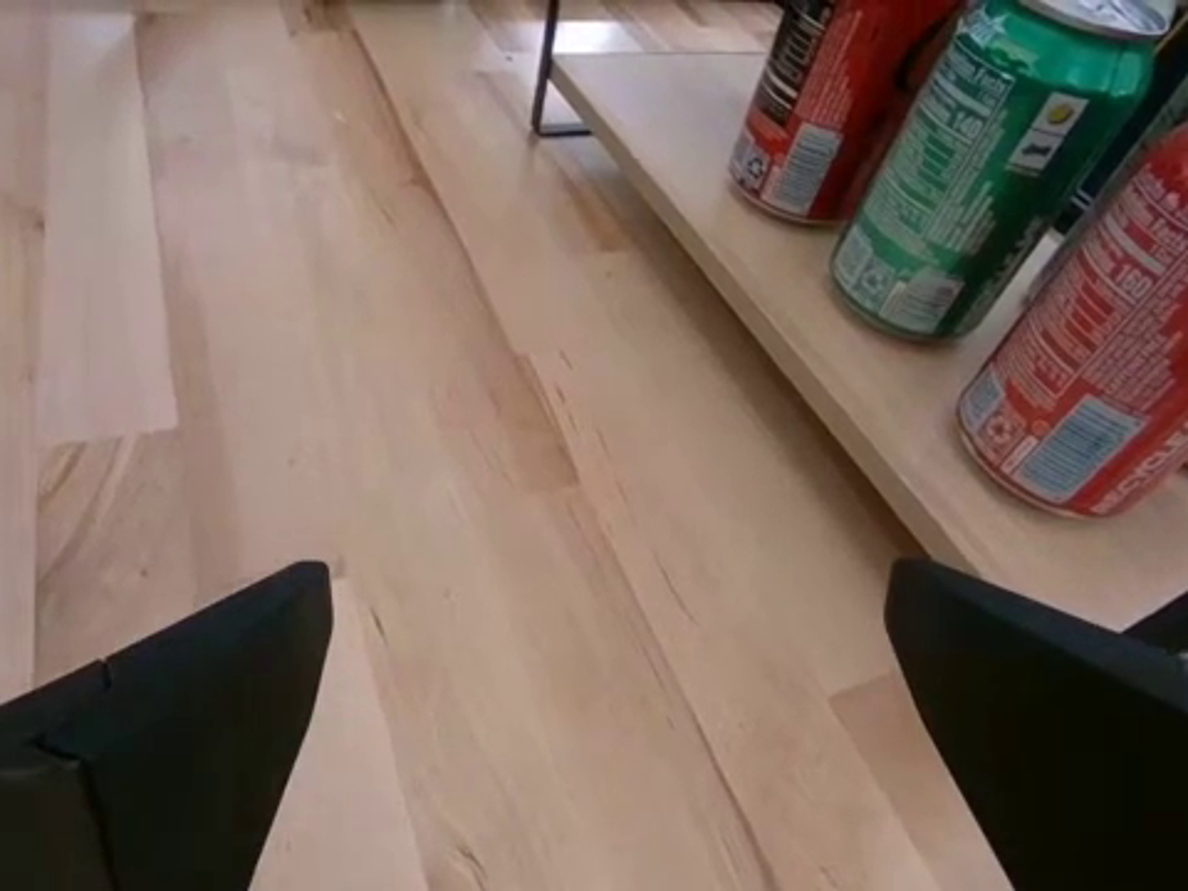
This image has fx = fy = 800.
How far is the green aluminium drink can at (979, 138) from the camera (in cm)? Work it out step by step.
Real size ~ 5.9 cm
Endpoints: (919, 96), (1065, 199)
Size in pixels = sqrt((1065 - 919)**2 + (199 - 96)**2) = 179 px
Distance from the camera = focal length * real size / size in pixels = 800 * 5.9 / 179 = 26.4 cm
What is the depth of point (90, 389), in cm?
29.8
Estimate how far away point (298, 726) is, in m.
0.096
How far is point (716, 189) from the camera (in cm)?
38.3
